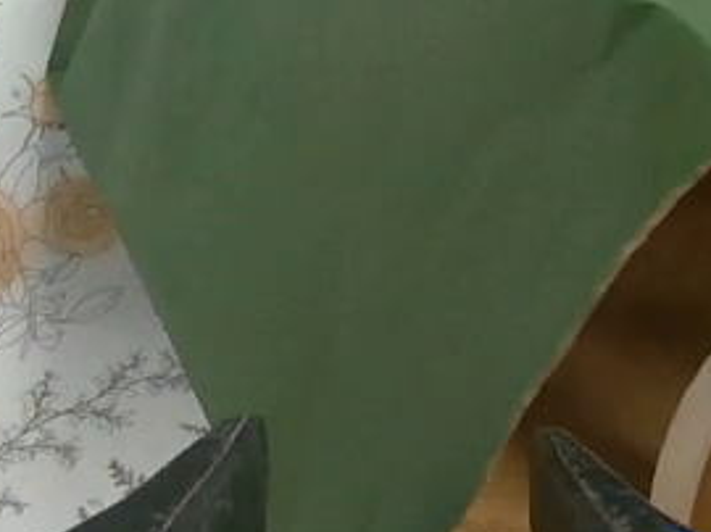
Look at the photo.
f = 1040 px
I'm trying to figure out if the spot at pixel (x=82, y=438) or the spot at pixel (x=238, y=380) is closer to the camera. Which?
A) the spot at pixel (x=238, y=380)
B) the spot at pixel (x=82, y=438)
A)
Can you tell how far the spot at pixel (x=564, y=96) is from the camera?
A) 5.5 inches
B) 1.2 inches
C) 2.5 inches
A)
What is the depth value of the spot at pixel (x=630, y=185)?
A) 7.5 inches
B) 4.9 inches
B)
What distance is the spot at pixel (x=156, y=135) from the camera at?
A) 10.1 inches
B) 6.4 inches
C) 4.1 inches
A)
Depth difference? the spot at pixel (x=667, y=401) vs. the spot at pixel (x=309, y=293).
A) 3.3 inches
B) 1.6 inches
A)
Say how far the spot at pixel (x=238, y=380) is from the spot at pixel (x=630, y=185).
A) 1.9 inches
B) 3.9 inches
B)
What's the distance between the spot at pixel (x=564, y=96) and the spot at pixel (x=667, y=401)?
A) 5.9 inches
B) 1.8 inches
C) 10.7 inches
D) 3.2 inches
A)
